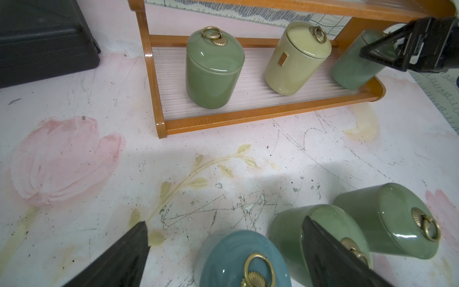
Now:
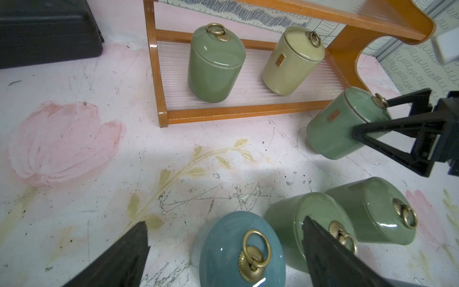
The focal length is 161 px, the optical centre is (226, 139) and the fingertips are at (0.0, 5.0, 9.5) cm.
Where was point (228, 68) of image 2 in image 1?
[226, 74]
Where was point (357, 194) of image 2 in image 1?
[370, 201]
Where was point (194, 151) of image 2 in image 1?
[195, 160]
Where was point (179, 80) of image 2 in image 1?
[178, 86]
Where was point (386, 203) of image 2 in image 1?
[404, 213]
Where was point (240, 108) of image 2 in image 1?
[241, 113]
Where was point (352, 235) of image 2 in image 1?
[365, 251]
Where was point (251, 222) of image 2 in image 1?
[253, 243]
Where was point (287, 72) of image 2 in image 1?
[291, 71]
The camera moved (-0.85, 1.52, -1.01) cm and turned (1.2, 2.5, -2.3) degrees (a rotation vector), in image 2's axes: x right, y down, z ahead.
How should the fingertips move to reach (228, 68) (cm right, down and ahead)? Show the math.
In image 1: (226, 74)
Lens distortion: small, but non-square pixels can throw off triangulation
Depth ~ 20.7 cm
Right of the camera ~ 0.3 cm
Down from the camera ~ -8.5 cm
Offset = (right, down, depth) - fingertips = (0.3, -8.5, 20.7) - (0.0, 5.0, 9.5) = (0.3, -13.5, 11.2) cm
Between the fingers? no
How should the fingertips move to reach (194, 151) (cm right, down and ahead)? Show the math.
In image 1: (195, 160)
Lens distortion: small
Corrected for the turn = (195, 160) rotated by (-1.2, -2.5, 2.3) degrees = (187, 162)
Disparity in y = 162 - 151 = 11 px
Pixels from centre = 162 - 139 = 23 px
Depth = (focal length * move down - pixels from centre * move ahead) / disparity = (161 * 1.52 - 23 * (-1.01)) / 11 = (244.72 - (-23.23)) / 11 = 267.95 / 11 = 24.4 cm
Right of the camera ~ -4.7 cm
Down from the camera ~ 1.6 cm
Offset = (right, down, depth) - fingertips = (-4.7, 1.6, 24.4) - (0.0, 5.0, 9.5) = (-4.7, -3.4, 14.9) cm
Between the fingers? no
